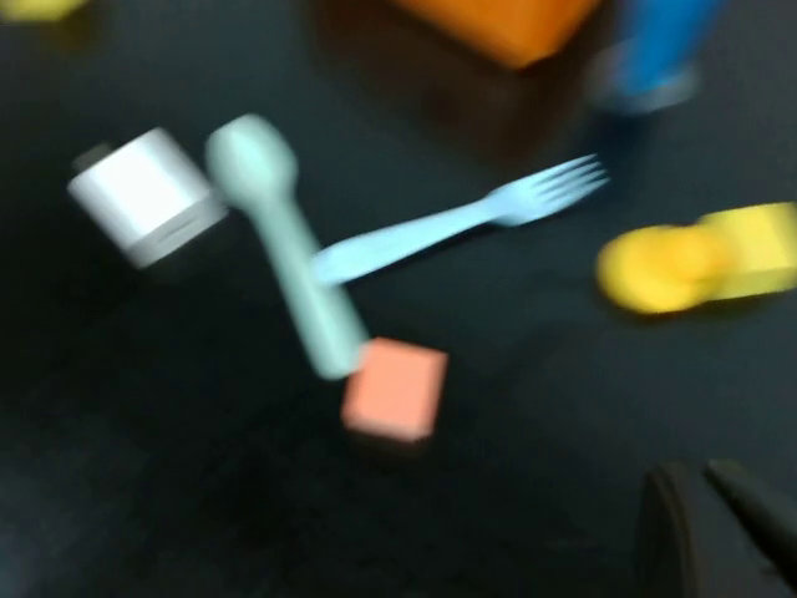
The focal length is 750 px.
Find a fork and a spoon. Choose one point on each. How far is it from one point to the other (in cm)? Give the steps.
Fork: pixel (461, 223), depth ≈ 42.7 cm
Spoon: pixel (284, 242), depth ≈ 42.2 cm
Offset in the image plane ≈ 10.0 cm
Depth offset = 42.7 - 42.2 = 0.5 cm
Distance = sqrt(offset in the image plane^2 + depth offset^2) = sqrt(10.0^2 + 0.5^2) = 10.0 cm
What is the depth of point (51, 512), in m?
0.373
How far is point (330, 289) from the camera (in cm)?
41.3
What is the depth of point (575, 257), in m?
0.427
